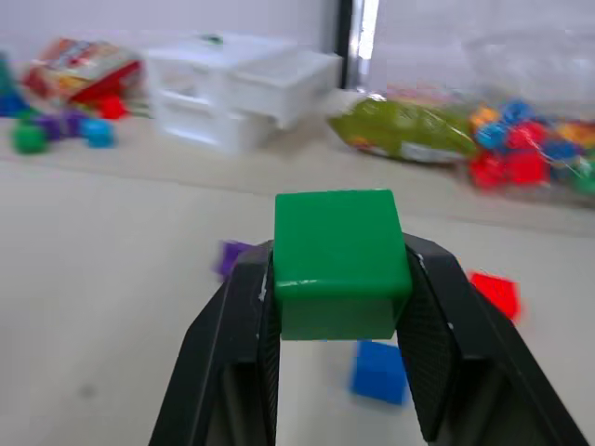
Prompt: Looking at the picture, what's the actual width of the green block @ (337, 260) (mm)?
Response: Roughly 28 millimetres

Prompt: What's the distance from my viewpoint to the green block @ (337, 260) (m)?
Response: Roughly 0.079 metres

